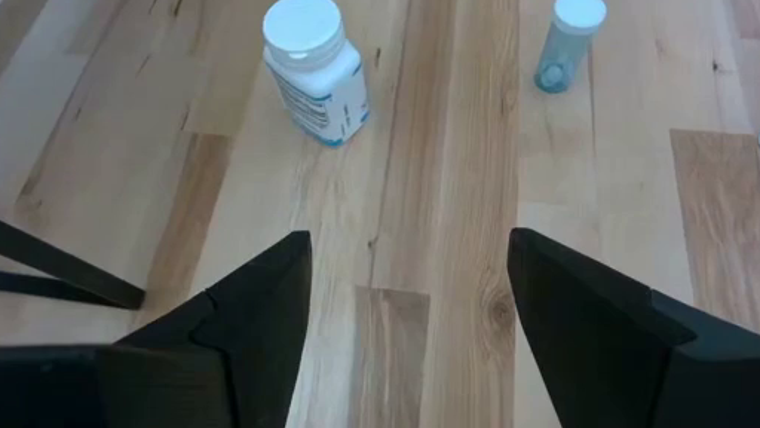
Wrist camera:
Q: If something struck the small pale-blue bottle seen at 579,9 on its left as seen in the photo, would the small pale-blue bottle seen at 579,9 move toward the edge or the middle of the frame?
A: the edge
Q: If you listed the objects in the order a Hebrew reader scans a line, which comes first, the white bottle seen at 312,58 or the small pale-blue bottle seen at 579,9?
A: the small pale-blue bottle
